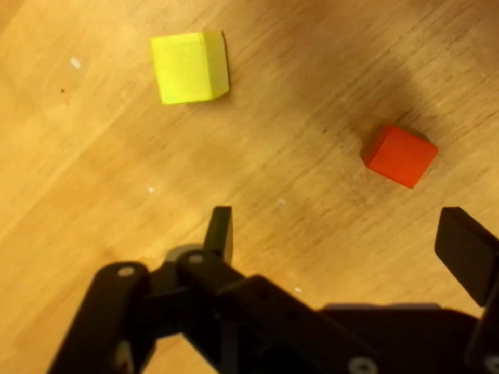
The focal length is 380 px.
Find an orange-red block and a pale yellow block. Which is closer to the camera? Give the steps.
Orange-red block: pixel (399, 156), depth: about 22.2 cm
Pale yellow block: pixel (188, 53), depth: about 19.1 cm
Depths: 19.1 < 22.2
Closer: pale yellow block
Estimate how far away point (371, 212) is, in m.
0.255
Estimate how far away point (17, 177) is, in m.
0.257
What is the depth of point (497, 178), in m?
0.241
